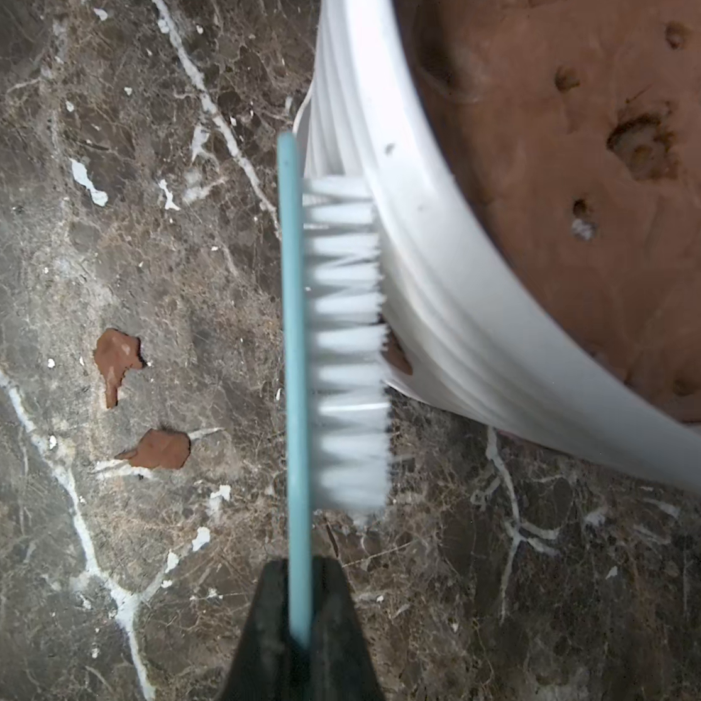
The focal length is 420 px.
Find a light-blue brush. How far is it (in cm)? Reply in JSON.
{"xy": [337, 353], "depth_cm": 8.0}
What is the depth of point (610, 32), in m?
0.111
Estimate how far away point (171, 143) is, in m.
0.247
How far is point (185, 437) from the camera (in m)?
0.234
